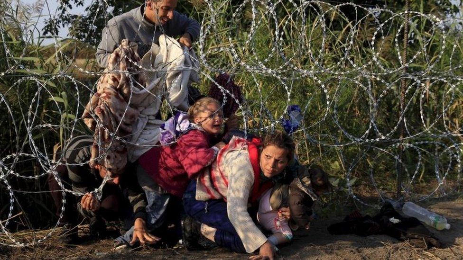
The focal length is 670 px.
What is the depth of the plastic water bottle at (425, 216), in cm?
496.1
